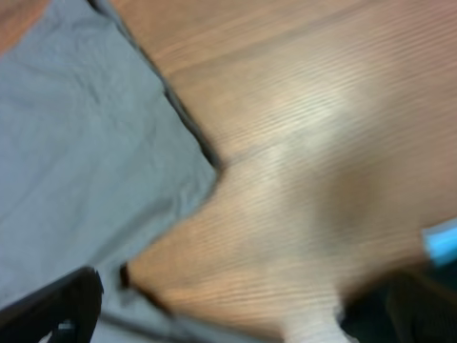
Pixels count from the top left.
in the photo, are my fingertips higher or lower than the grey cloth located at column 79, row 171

Lower.

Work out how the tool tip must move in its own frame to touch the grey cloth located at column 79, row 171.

Left by 7.9 inches; down by 3.3 inches; forward by 10.4 inches.

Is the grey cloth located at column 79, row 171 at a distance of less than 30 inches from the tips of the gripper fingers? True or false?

True.

